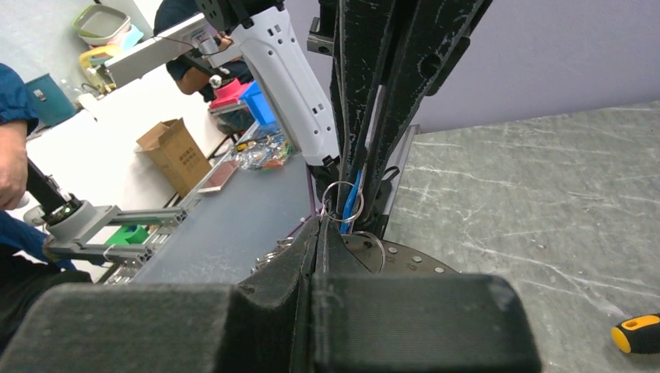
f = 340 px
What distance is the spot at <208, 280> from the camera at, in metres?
0.59 m
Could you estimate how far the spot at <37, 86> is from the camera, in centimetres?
208 cm
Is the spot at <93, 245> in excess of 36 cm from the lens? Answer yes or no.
Yes
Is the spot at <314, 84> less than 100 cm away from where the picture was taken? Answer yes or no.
Yes
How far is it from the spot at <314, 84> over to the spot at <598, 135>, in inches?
18 in
